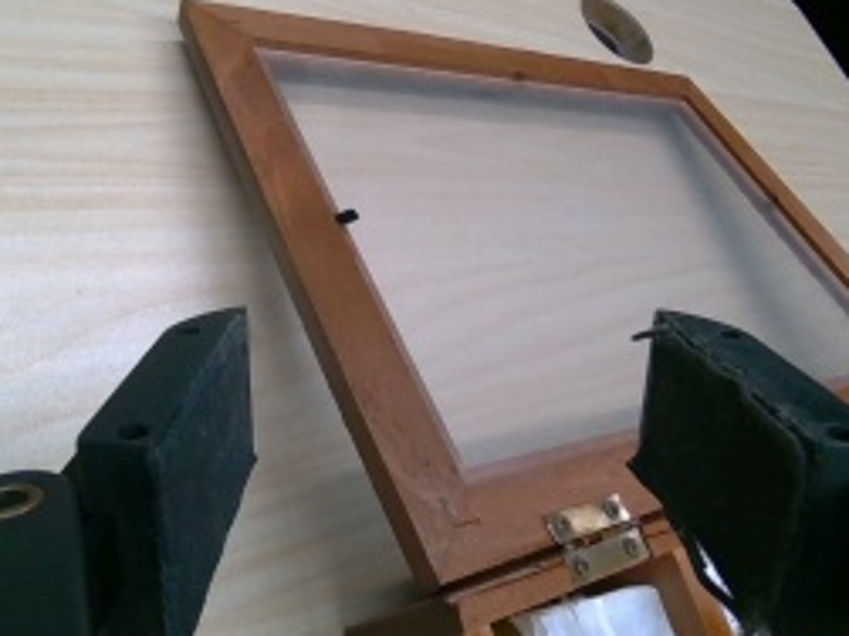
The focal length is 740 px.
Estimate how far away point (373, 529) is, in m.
0.194
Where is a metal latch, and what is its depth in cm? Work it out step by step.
Pixel: (597, 529)
Edges: (584, 504), (612, 573)
Size in pixels = sqrt((612 - 584)**2 + (573 - 504)**2) = 74 px
Physical size ~ 1.6 cm
Distance from the camera = focal length * physical size / size in pixels = 740 * 1.6 / 74 = 16.0 cm
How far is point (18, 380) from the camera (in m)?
0.169
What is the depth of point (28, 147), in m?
0.198
